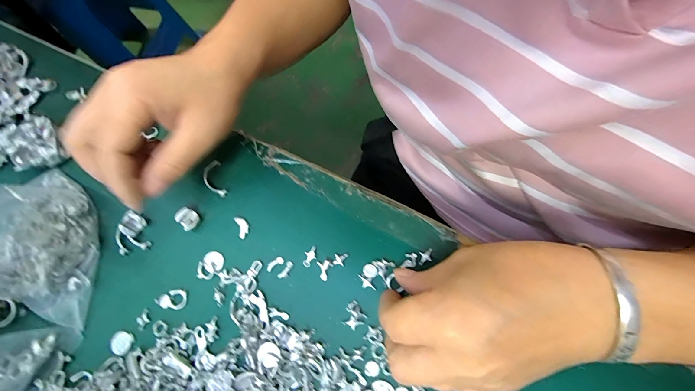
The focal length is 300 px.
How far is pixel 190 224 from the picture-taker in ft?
0.78

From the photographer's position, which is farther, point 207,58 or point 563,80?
point 207,58

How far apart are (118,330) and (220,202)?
12.0cm

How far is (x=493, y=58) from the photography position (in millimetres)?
167

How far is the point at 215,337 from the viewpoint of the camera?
0.22 metres

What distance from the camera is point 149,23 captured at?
4.051 ft

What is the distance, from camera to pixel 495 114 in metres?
0.17

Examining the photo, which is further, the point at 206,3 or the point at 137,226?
the point at 206,3

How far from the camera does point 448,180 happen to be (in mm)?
308

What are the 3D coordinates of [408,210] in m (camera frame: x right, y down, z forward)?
(0.048, 0.012, 0.234)

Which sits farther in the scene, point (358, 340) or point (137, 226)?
point (137, 226)

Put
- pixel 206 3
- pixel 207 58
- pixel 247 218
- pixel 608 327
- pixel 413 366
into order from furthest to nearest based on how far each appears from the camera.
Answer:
pixel 206 3, pixel 247 218, pixel 207 58, pixel 413 366, pixel 608 327

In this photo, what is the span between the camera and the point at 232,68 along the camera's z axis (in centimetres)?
21.3

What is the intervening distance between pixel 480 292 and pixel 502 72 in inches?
4.62

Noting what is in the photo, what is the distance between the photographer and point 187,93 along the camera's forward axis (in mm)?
188

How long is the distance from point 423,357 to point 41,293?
0.916 ft

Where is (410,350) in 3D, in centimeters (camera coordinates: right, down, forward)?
(3.4, 8.4, 16.4)

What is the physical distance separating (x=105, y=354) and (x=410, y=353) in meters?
0.22

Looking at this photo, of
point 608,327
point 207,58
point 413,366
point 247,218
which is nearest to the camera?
point 608,327

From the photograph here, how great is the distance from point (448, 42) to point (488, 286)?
0.14 m

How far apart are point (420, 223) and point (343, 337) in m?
0.10

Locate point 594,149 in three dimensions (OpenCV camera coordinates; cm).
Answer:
(12.8, -2.4, 15.6)

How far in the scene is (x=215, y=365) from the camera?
20.9 centimetres
